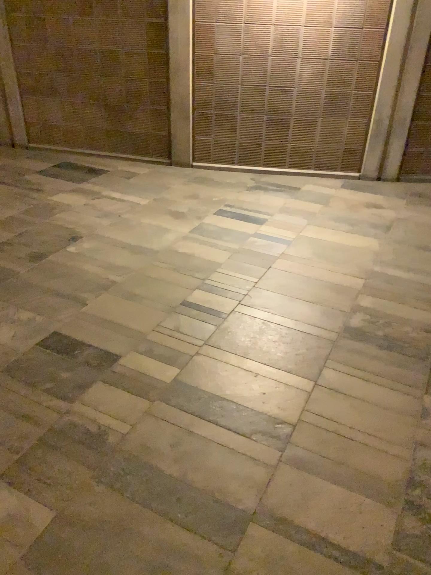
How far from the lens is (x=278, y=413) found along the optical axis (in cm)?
208

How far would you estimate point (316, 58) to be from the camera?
4.27 meters

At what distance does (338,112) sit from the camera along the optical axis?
4.48m

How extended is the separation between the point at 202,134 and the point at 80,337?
9.65 feet

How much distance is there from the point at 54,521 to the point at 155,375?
793 millimetres

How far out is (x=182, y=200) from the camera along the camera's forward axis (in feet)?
13.7

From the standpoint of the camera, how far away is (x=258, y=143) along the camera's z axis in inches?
187

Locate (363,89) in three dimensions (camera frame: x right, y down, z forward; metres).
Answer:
(1.36, -1.74, 4.35)

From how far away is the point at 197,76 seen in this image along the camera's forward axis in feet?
14.8

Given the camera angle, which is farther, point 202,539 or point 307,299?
point 307,299

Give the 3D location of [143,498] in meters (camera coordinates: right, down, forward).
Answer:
(-0.25, 0.78, 1.71)

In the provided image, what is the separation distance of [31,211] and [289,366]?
2.61 meters

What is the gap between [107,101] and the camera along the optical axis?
15.8ft

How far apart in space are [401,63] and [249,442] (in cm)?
373

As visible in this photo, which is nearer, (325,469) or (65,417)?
(325,469)

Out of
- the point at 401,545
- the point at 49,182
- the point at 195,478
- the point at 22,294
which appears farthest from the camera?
the point at 49,182

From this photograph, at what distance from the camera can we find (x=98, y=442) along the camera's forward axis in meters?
1.92

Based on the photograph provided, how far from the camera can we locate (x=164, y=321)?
265 cm

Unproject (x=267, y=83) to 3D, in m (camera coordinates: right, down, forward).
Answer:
(0.49, -1.84, 4.43)

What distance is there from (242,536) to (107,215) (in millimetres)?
2808

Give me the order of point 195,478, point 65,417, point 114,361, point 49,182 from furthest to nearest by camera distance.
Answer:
point 49,182
point 114,361
point 65,417
point 195,478

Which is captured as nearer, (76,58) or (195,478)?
(195,478)

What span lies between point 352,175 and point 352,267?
1.86 m
